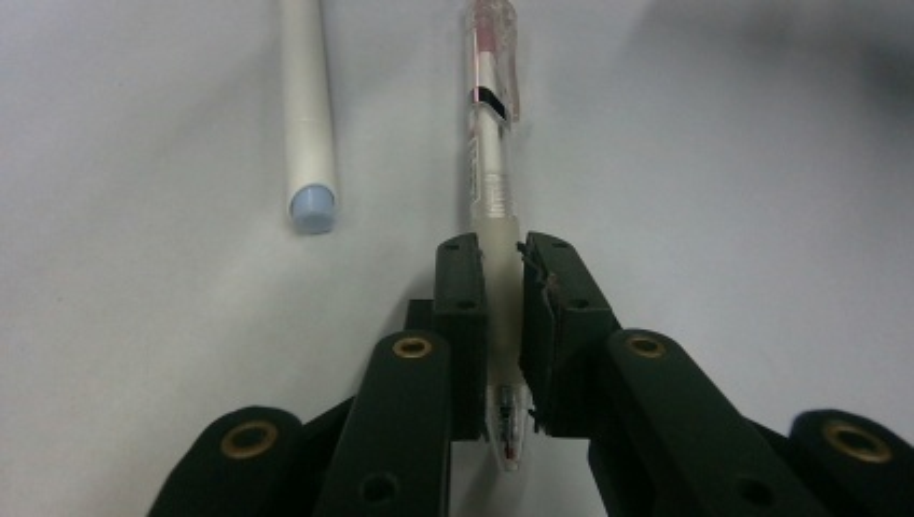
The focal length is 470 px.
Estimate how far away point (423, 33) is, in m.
0.159
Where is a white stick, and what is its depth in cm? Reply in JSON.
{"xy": [302, 110], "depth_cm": 12.6}
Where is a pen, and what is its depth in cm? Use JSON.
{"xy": [490, 162], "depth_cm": 10.5}
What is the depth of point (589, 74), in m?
0.152
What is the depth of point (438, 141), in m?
0.138
